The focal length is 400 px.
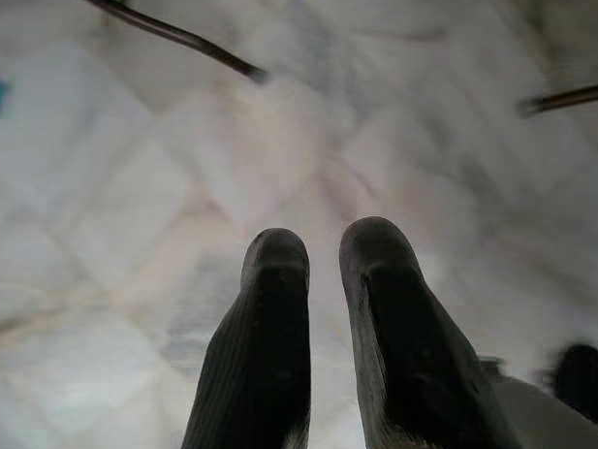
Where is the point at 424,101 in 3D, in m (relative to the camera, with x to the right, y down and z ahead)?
(0.228, -0.222, 0.729)

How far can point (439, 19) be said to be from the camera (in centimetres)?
76.4

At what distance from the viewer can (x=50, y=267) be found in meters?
0.760

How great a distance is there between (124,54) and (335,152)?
47.0 cm

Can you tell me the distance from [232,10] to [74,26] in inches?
13.07

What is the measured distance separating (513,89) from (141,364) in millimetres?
840

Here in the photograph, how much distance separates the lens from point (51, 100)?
803 millimetres

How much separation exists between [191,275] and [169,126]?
0.941ft

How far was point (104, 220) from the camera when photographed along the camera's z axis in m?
0.755

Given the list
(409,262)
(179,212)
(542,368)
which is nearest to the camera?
(409,262)

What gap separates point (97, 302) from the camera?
0.730 m

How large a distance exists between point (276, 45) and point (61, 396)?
755mm

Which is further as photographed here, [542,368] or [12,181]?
[12,181]

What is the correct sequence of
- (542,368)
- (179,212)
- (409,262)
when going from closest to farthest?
(409,262)
(542,368)
(179,212)

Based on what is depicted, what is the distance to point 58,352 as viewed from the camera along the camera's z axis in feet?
2.406

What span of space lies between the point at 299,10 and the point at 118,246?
55.4cm

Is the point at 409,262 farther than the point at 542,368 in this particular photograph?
No

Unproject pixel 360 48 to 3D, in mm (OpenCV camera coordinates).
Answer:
(112, -324, 740)

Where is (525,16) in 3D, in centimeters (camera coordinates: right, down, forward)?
(43.2, -39.7, 76.9)

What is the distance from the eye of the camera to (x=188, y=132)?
0.747m

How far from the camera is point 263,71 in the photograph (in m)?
0.734

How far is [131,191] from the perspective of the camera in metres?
0.754
